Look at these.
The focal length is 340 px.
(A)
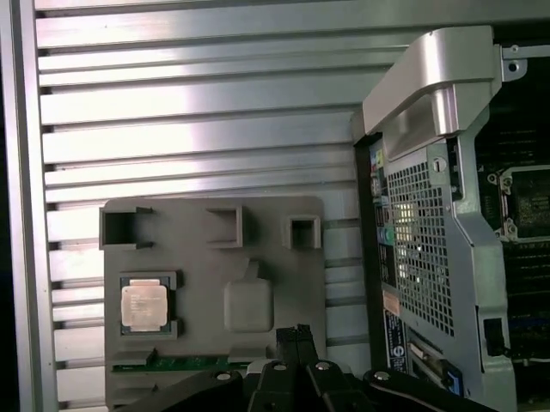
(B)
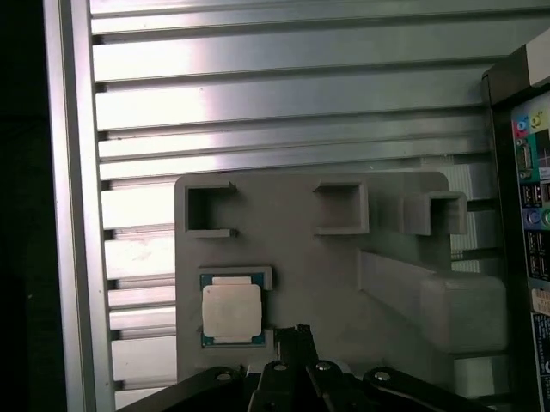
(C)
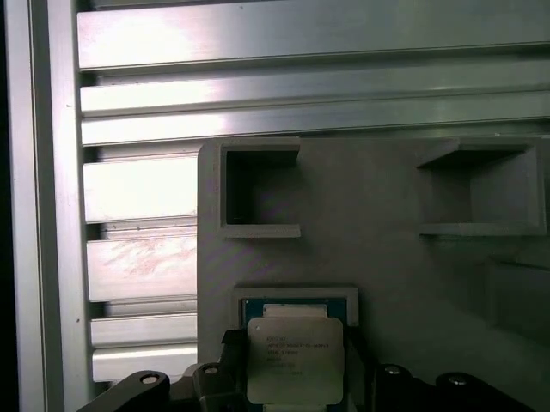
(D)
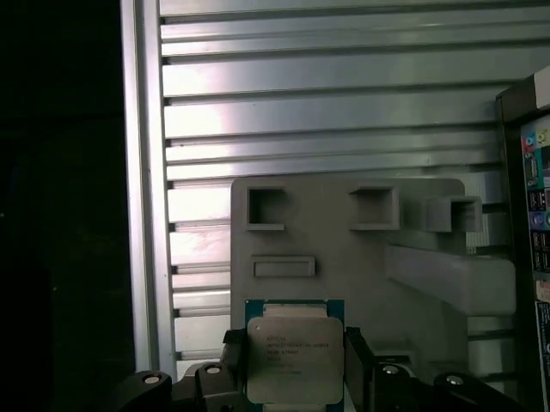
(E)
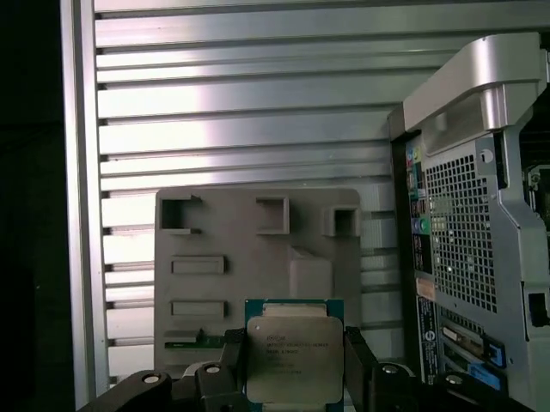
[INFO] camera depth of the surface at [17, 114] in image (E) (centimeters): 120
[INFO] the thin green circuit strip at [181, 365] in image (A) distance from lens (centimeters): 32
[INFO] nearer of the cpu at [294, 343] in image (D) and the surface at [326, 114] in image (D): cpu at [294, 343] in image (D)
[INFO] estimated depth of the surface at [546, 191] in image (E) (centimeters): 35
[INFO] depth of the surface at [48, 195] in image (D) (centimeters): 115
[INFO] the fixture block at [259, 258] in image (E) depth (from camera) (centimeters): 36
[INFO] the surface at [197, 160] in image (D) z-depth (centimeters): 32
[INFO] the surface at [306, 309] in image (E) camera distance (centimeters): 16
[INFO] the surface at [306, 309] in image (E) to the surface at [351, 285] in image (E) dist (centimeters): 22
